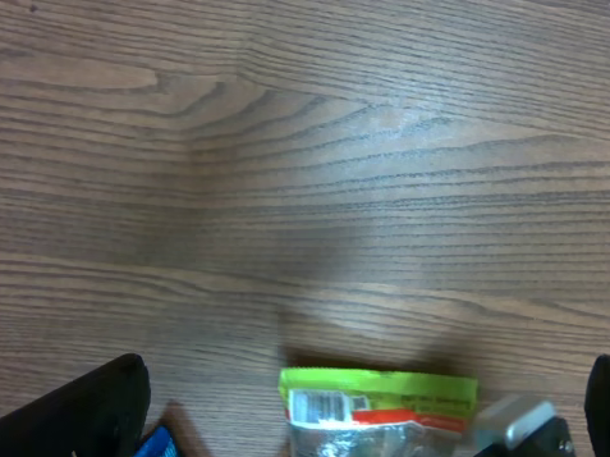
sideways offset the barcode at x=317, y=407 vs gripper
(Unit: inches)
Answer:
Left 1.1 inches.
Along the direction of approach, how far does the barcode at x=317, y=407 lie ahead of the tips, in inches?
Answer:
5.1 inches.
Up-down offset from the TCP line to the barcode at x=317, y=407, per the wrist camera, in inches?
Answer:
Down 6.3 inches.
